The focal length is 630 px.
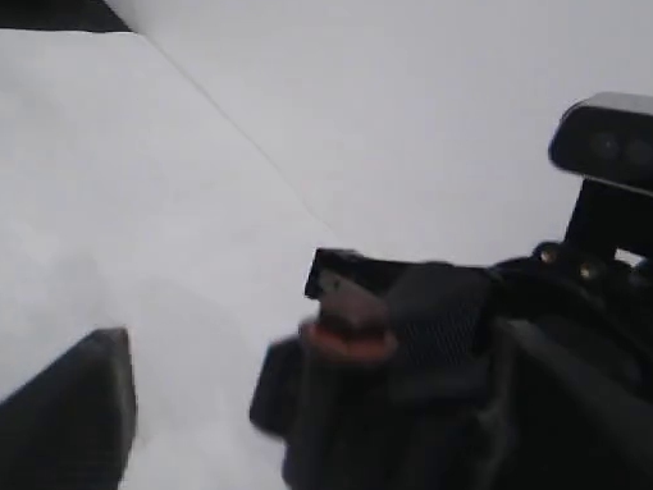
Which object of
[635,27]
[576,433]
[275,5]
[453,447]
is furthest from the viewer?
[275,5]

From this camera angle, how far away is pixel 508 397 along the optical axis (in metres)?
0.111

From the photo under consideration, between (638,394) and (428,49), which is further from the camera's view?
(428,49)

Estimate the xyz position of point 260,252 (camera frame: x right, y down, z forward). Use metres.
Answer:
(-0.063, 0.007, 0.603)

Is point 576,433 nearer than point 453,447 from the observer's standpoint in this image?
Yes

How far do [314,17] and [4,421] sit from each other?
2.017ft

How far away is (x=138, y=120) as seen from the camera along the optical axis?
613 mm

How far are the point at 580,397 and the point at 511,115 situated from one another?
20.94 inches

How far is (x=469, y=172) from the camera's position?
617mm

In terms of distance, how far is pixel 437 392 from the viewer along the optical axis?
16.9 centimetres

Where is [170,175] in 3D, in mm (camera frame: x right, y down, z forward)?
(-147, -65, 590)

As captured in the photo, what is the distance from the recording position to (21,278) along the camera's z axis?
1.362 feet

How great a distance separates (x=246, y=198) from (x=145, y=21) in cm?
27.2

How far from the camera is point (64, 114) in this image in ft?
1.784

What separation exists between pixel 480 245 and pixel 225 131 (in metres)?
0.309

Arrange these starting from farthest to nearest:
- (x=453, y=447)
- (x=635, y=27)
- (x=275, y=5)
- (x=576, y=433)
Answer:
(x=275, y=5), (x=635, y=27), (x=453, y=447), (x=576, y=433)

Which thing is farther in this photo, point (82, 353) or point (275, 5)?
point (275, 5)

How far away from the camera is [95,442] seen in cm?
10.1

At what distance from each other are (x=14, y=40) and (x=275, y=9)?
0.259m

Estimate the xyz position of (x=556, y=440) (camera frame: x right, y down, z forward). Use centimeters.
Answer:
(3.3, 2.8, 9.5)

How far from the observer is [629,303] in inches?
7.44

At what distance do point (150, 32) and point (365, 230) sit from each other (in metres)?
0.352

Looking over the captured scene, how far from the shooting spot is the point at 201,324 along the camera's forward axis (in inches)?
19.96
